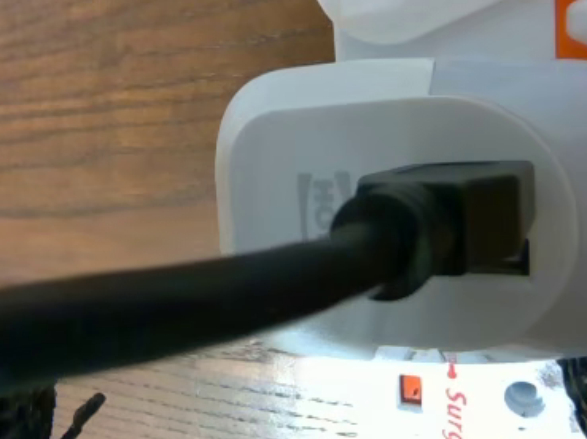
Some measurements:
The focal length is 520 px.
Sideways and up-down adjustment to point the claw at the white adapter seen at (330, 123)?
right: 0.6cm / up: 4.7cm

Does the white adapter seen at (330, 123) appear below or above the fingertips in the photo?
above

